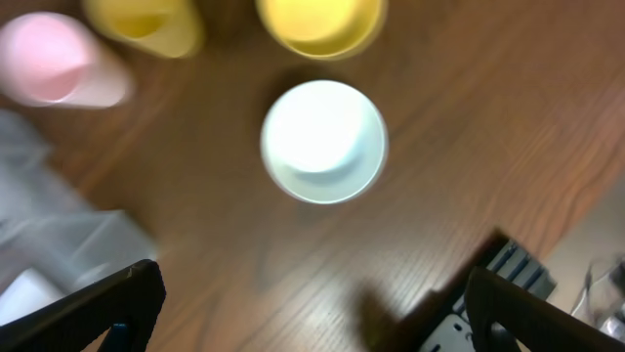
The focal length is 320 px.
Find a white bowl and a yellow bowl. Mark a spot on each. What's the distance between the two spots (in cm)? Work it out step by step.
White bowl: at (324, 140), depth ≈ 35.1 cm
Yellow bowl: at (324, 28), depth ≈ 34.7 cm
Gap in the image plane ≈ 12.2 cm
Depth gap = 35.1 − 34.7 = 0.4 cm
Total distance = √(gap in the image plane² + depth gap²) = √(12.2² + 0.4²) = 12.2 cm
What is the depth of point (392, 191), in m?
0.358
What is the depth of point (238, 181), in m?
0.355
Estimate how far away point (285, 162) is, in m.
0.342
